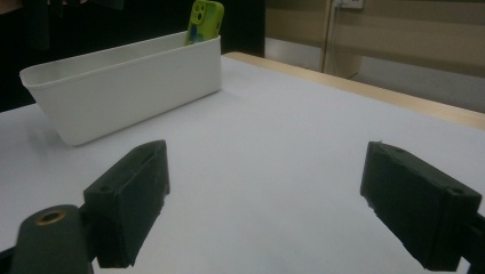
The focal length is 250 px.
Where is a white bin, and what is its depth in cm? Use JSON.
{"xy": [102, 89], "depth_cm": 32.2}
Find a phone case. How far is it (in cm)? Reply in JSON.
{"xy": [211, 16], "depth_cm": 41.2}
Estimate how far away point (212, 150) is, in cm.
31.4
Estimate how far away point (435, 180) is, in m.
0.067
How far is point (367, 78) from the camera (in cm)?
206.7
